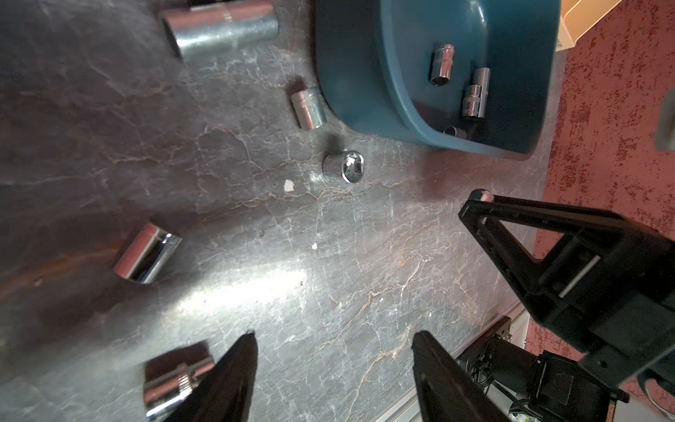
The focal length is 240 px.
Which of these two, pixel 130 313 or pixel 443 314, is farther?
pixel 443 314

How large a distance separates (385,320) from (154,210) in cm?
20.3

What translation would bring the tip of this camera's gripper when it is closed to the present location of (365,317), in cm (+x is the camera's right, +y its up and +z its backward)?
(2.7, -3.8, -11.2)

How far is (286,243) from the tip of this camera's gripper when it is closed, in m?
0.069

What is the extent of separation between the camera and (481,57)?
0.262 meters

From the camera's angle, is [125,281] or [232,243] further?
[232,243]

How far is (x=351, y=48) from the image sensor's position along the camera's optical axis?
0.351 ft

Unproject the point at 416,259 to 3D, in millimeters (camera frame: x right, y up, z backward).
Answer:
(84, -49, -246)

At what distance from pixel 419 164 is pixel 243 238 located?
17.2 centimetres

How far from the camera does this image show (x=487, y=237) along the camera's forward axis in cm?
16.5

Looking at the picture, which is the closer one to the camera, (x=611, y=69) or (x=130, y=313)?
(x=130, y=313)

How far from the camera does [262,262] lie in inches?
5.54

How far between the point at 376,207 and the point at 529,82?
0.205 metres

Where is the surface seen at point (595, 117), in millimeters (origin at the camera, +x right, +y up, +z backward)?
(577, 189, -522)

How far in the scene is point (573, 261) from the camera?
13.2 centimetres

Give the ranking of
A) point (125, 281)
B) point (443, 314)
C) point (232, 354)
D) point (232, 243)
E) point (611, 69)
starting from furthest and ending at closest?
point (611, 69), point (443, 314), point (232, 243), point (125, 281), point (232, 354)

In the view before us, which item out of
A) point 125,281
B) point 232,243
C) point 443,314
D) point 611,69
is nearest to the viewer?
point 125,281

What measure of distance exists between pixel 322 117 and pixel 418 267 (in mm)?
184

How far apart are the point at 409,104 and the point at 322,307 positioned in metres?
0.138

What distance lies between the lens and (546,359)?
1.109 ft

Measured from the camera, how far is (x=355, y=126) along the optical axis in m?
0.148

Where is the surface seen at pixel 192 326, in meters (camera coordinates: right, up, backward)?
(-0.073, -0.056, -0.121)

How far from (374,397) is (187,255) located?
0.221 meters

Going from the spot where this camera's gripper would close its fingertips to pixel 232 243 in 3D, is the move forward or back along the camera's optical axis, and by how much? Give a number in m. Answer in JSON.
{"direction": "forward", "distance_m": 0.033}

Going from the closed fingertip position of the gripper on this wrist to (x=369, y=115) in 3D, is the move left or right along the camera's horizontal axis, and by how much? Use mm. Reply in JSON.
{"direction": "right", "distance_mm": 18}

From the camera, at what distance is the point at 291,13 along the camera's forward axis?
0.431 feet

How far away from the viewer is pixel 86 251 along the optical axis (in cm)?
9.4
